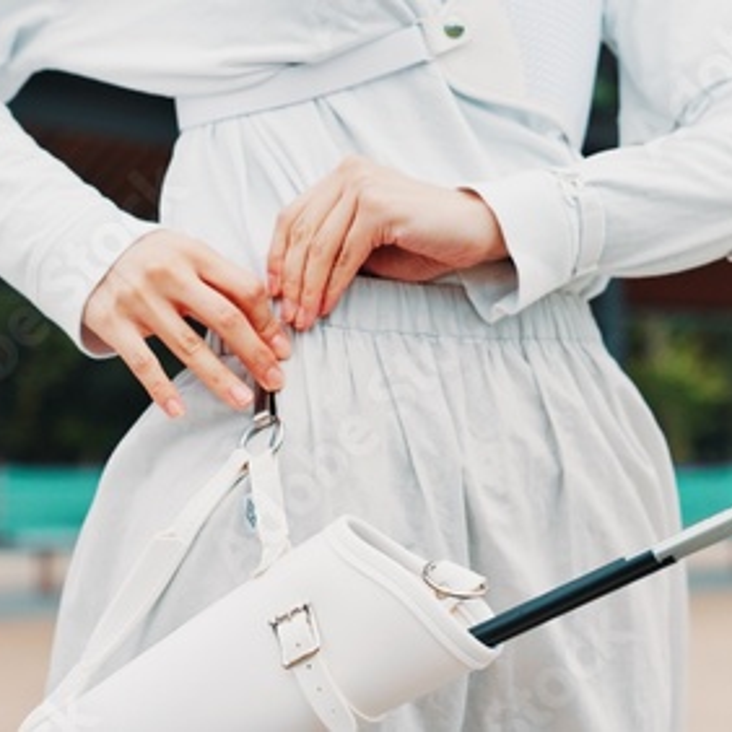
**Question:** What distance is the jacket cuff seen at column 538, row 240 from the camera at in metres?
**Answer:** 1.69 meters

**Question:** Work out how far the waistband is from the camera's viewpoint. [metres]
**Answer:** 1.72 meters

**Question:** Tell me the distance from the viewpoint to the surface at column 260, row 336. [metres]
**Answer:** 1.66 meters

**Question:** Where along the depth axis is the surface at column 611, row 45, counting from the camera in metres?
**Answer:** 1.92 meters

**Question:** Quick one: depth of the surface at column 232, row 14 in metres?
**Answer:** 1.74 meters

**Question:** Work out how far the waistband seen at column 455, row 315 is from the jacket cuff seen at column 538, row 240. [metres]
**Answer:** 0.08 meters

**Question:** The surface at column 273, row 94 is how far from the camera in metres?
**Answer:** 1.75 meters

